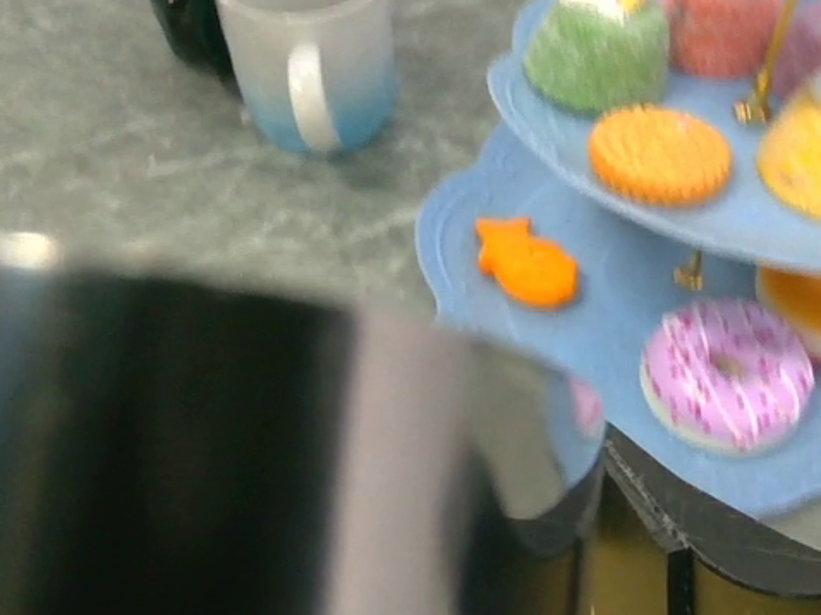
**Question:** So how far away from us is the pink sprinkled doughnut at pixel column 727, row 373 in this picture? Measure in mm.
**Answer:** 299 mm

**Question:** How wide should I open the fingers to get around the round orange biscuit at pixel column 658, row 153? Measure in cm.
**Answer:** 4.8 cm

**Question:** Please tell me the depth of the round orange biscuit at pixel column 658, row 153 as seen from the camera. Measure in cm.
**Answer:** 25.1 cm

